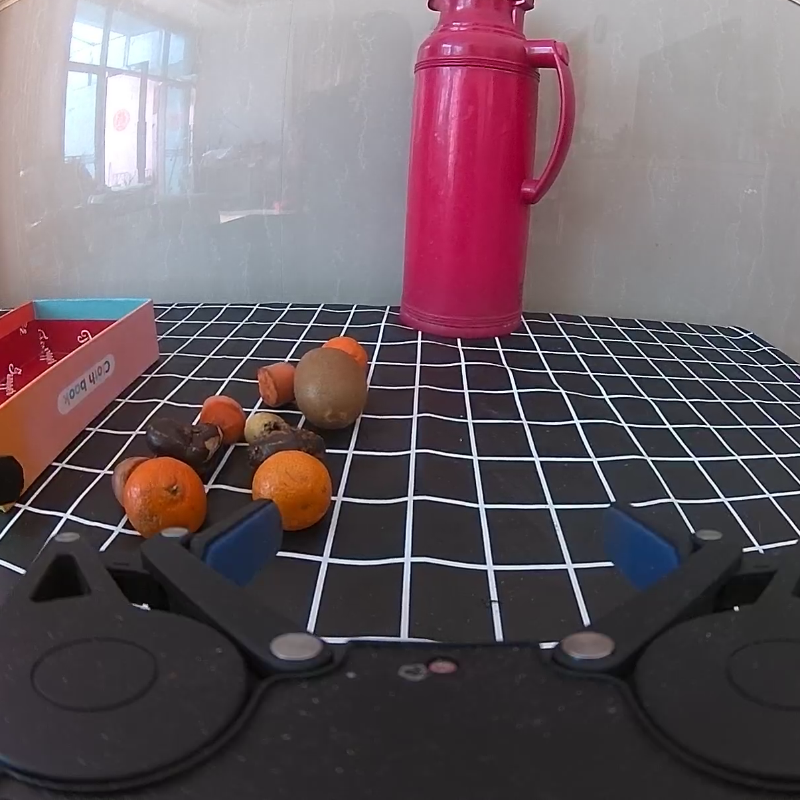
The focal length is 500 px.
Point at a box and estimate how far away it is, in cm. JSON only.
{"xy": [95, 348], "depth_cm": 29.2}
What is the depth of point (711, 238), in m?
0.568
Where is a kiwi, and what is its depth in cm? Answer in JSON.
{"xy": [328, 382], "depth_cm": 30.3}
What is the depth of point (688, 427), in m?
0.347
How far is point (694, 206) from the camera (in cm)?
55.2
